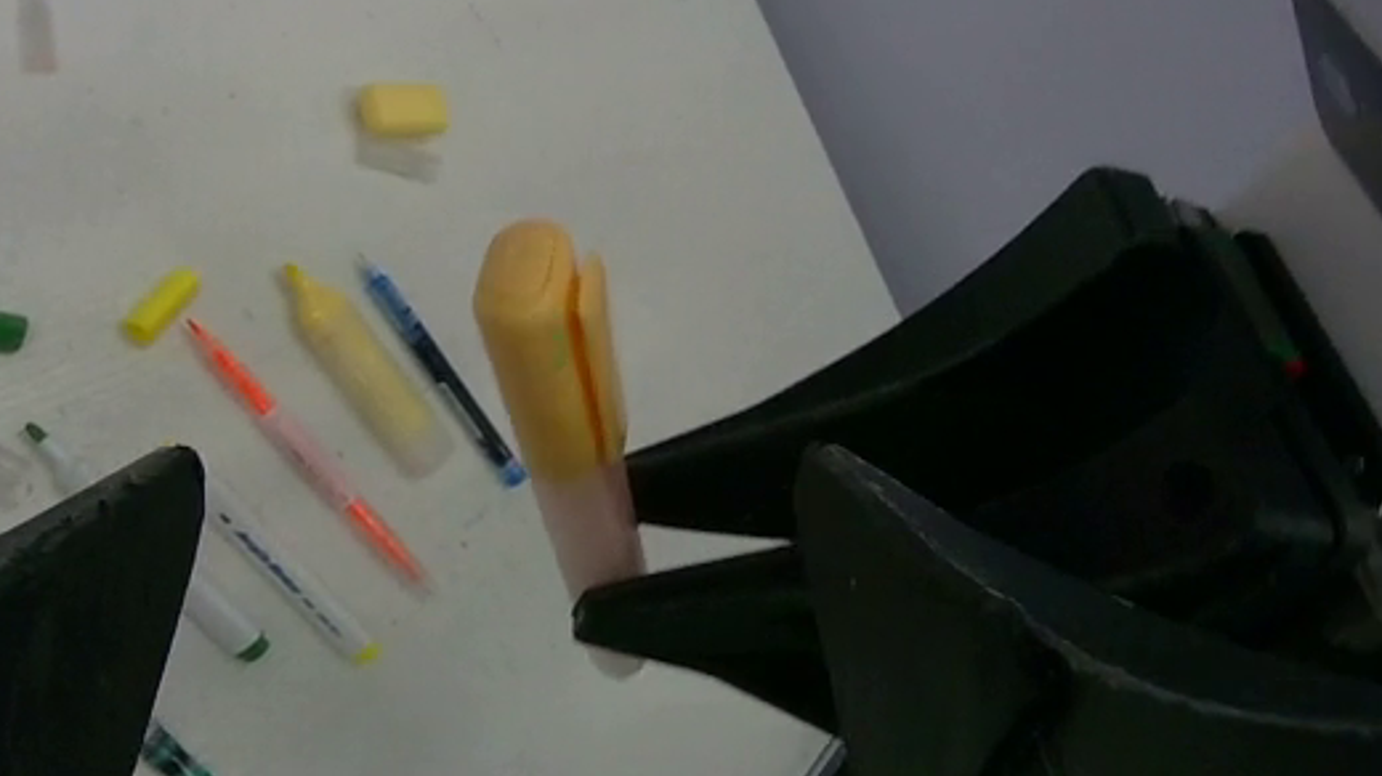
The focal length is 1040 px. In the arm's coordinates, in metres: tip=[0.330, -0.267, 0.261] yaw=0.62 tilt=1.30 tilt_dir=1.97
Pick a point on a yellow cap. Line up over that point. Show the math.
Yellow cap: at (543, 314)
Spot straight below the gripper: (44, 588)
Offset right in the picture ≈ 0.000 m
Offset up in the picture ≈ 0.019 m
Picture right, in the arm's axes = (cos(yaw), sin(yaw)) = (cos(0.62), sin(0.62)) = (0.814, 0.581)
Picture up, in the arm's axes = (-sin(yaw), cos(yaw)) = (-0.581, 0.814)
Move = offset right * picture right + offset up * picture up = 0.000 * (0.814, 0.581) + 0.019 * (-0.581, 0.814) = (-0.011, 0.015) m
Target = tip + move = (0.330, -0.267) + (-0.011, 0.015) = (0.319, -0.252) m
Length of the move = sqrt((-0.011)^2 + 0.015^2) = 0.019 m
Lined up before moving (within 0.02 m)? 0.019 < 0.02, so yes
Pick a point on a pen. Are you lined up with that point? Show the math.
Pen: at (378, 283)
Spot straight below the gripper: (44, 588)
Offset right in the picture ≈ 0.111 m
Offset up in the picture ≈ 0.133 m
Picture right, in the arm's axes = (cos(yaw), sin(yaw)) = (cos(0.62), sin(0.62)) = (0.814, 0.581)
Picture up, in the arm's axes = (-sin(yaw), cos(yaw)) = (-0.581, 0.814)
Move = offset right * picture right + offset up * picture up = 0.111 * (0.814, 0.581) + 0.133 * (-0.581, 0.814) = (0.013, 0.173) m
Target = tip + move = (0.330, -0.267) + (0.013, 0.173) = (0.343, -0.094) m
Length of the move = sqrt(0.013^2 + 0.173^2) = 0.173 m
Lined up (within 0.02 m)? 0.173 >= 0.02, so no
